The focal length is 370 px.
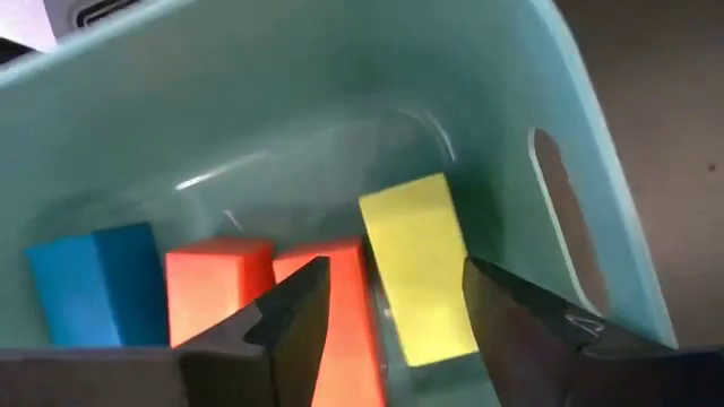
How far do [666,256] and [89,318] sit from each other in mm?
227

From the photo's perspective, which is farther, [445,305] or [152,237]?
[152,237]

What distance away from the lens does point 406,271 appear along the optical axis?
4.58 inches

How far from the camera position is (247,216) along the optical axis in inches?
6.06

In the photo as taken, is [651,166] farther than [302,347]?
Yes

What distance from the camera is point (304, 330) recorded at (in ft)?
0.25

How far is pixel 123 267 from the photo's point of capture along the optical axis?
14.5cm

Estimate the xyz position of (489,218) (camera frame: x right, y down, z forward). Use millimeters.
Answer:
(46, 4, 136)

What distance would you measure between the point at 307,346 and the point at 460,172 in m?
0.09

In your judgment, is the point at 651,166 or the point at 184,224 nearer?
the point at 651,166

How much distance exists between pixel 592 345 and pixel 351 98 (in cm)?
11.0

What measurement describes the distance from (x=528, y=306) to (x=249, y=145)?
11.9 centimetres

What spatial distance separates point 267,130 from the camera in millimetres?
145

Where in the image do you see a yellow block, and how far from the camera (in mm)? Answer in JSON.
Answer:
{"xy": [413, 226], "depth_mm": 116}

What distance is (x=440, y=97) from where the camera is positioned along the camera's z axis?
5.08 inches

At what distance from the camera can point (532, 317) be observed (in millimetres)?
69

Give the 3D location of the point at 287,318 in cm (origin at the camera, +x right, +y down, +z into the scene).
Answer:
(-1.4, 2.1, 6.8)

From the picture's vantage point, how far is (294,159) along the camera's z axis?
0.490 ft
